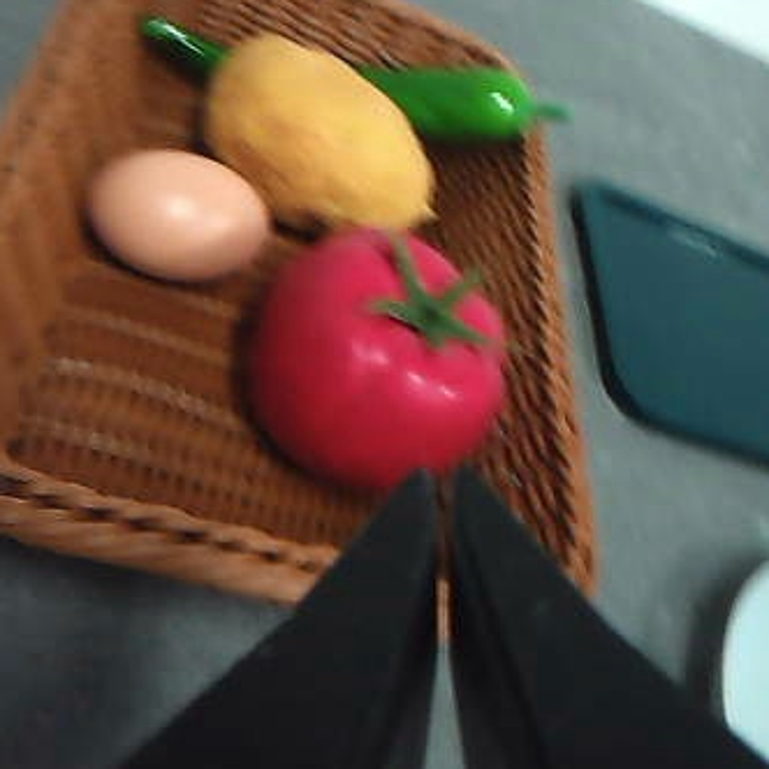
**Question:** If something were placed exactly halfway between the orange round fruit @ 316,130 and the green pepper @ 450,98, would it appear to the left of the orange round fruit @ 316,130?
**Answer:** no

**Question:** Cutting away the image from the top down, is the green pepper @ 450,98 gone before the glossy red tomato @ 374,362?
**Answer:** yes

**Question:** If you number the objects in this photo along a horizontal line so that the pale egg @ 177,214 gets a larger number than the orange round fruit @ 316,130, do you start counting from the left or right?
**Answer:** right

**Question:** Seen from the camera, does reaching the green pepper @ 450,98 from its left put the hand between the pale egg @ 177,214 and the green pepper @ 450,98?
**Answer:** yes

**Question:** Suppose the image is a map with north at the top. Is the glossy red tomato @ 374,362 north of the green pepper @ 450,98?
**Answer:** no

